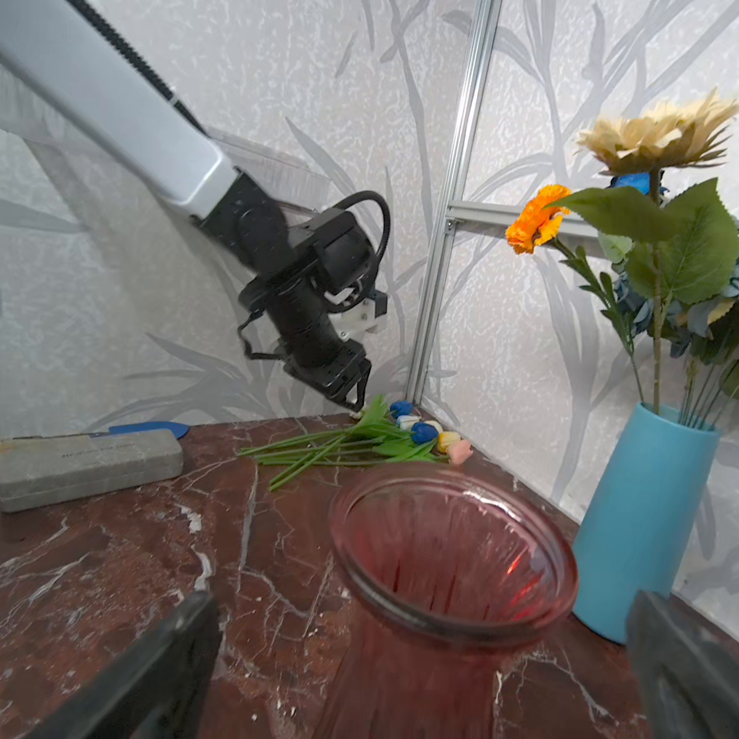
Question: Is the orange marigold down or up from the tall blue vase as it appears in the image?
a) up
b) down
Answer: a

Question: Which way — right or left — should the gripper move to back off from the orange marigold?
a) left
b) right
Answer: a

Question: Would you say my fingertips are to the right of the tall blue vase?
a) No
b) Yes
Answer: a

